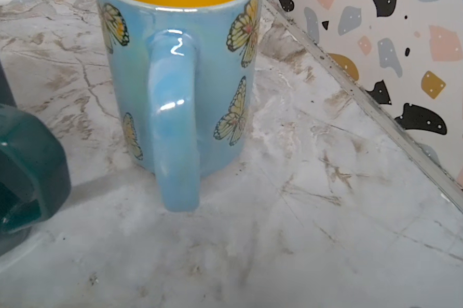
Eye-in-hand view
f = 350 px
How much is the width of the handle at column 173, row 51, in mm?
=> Roughly 18mm.
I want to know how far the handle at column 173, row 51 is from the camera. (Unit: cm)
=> Maybe 14.6cm.
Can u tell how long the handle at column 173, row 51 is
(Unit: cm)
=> 7.9cm, roughly.
